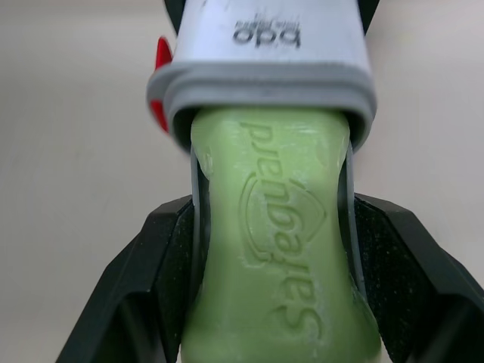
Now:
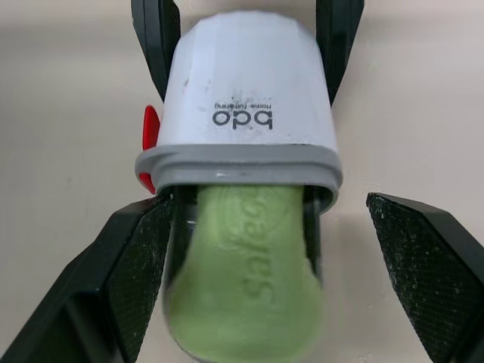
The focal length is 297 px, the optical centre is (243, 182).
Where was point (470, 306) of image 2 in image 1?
on the gripper
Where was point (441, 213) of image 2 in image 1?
on the gripper
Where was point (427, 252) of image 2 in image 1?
on the gripper
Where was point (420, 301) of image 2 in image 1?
on the gripper
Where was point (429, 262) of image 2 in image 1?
on the gripper
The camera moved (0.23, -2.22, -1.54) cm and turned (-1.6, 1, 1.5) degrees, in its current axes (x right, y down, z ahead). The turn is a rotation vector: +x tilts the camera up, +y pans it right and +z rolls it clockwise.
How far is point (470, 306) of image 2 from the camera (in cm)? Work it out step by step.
In image 1: it moves with the camera, so can't triangulate
Depth by eye ≈ 5.9 cm
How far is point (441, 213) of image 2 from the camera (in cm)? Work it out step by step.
In image 1: it moves with the camera, so can't triangulate
Depth by eye ≈ 7.2 cm
